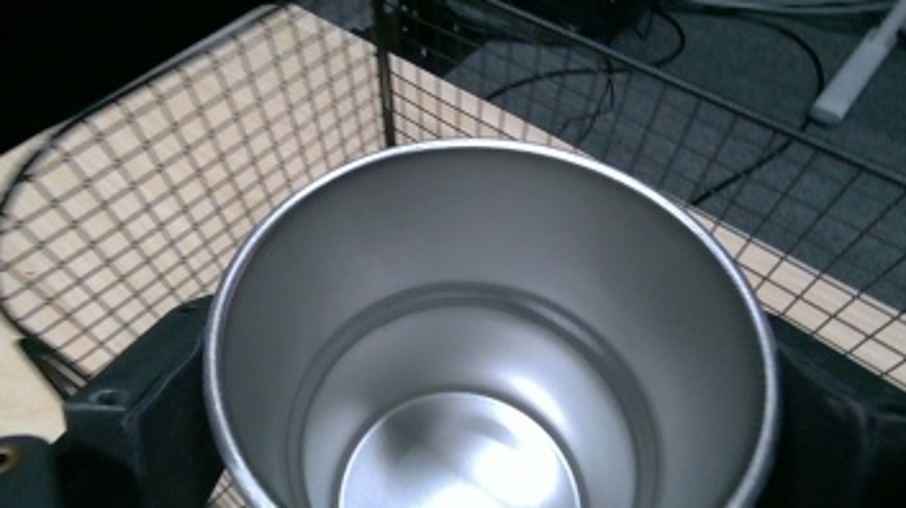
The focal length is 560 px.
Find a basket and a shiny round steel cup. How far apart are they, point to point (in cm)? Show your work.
Basket: pixel (324, 106), depth: about 43.4 cm
Shiny round steel cup: pixel (491, 381), depth: about 11.7 cm
Difference in the image plane: about 17.7 cm
Depth difference = 43.4 - 11.7 = 31.7 cm
Total distance = sqrt(difference in the image plane^2 + depth difference^2) = sqrt(17.7^2 + 31.7^2) = 36.3 cm
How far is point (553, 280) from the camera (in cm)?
10.3
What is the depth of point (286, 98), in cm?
44.2
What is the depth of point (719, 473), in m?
0.067
